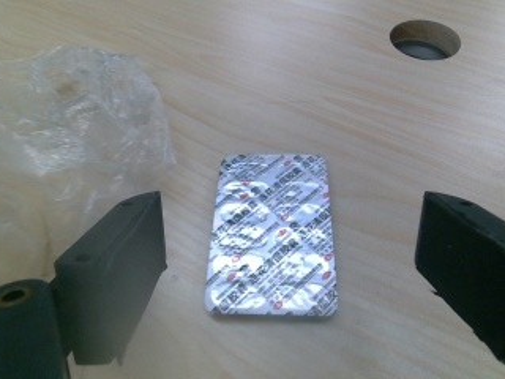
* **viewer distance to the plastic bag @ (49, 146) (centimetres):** 14.4
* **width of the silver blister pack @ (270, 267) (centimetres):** 5.7
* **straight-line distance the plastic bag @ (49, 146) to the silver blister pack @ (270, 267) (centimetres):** 10.8
